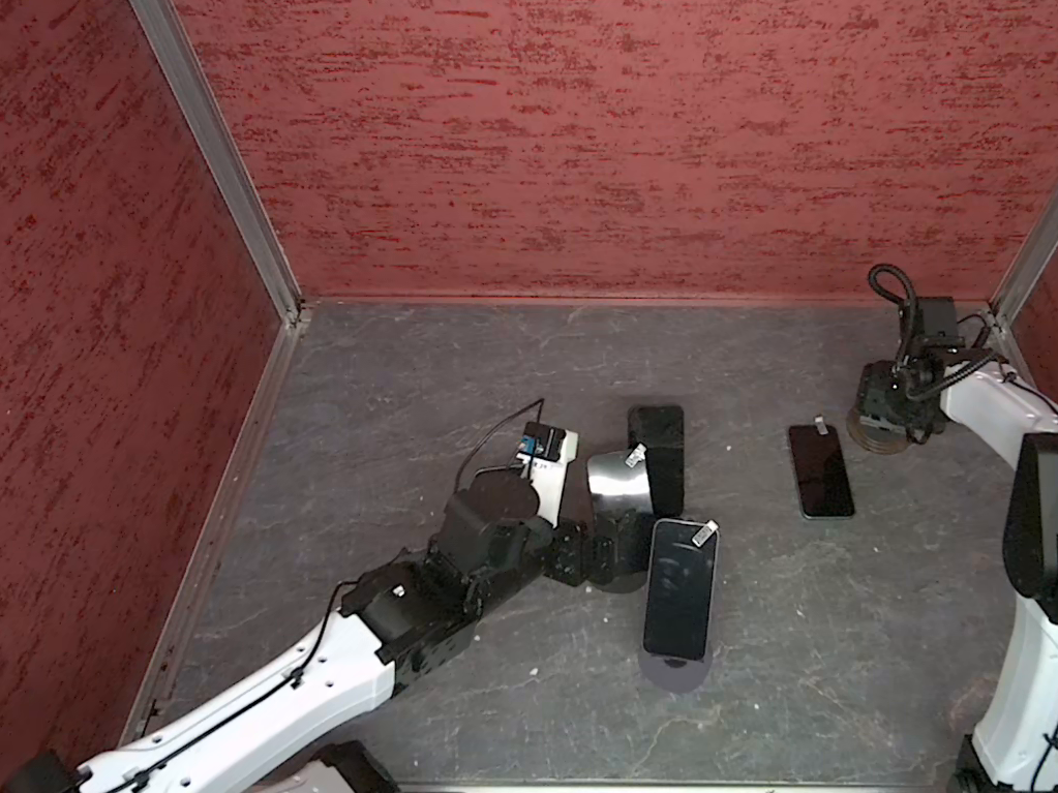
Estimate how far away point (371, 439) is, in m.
1.068
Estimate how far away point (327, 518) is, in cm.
98.7
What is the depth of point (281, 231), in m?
1.163
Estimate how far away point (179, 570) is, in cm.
98.3
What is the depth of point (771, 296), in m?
1.263
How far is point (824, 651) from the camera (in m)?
0.881
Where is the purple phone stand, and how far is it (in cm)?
(676, 673), 86.0 cm
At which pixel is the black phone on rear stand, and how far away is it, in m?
(663, 429), 0.938 m
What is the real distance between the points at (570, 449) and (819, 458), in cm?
47.7
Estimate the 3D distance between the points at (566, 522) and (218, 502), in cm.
64.1
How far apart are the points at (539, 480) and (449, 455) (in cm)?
39.9
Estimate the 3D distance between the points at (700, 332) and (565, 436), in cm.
55.6
